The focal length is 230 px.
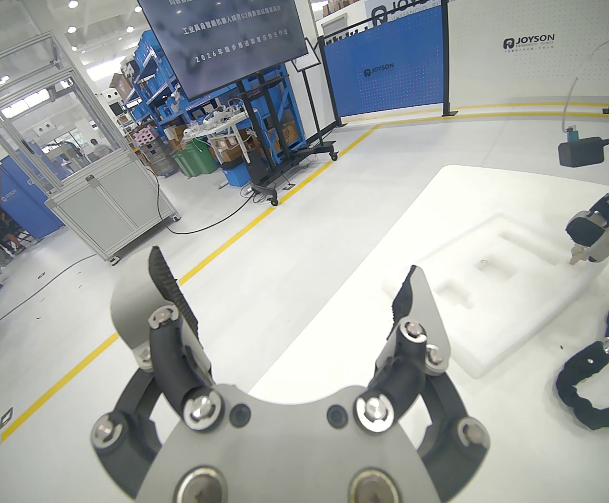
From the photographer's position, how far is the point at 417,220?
546 millimetres

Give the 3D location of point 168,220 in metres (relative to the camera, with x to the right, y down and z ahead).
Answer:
(-1.598, -0.455, 2.919)

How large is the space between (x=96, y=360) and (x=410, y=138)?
3352 mm

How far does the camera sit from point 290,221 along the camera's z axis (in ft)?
6.383

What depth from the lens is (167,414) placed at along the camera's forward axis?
1030 millimetres

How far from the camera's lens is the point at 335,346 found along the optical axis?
374mm

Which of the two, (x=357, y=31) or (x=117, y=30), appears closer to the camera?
(x=357, y=31)

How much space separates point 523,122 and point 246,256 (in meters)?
2.718

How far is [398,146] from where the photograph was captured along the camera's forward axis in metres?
2.316

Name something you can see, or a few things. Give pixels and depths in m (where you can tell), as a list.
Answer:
- chain (568, 385)
- tray (476, 353): 0.289 m

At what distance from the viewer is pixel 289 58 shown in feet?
6.897

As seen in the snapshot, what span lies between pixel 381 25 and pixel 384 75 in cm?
50.4

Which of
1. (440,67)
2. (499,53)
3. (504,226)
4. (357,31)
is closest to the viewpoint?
(504,226)

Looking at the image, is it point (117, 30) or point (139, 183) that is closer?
point (139, 183)

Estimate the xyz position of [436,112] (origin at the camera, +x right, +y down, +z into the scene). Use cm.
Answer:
(175.4, -172.9, 264.5)

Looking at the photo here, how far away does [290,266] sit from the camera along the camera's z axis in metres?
1.518

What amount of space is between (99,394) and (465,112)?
3977mm

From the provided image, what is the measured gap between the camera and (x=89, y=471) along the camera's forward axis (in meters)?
0.910
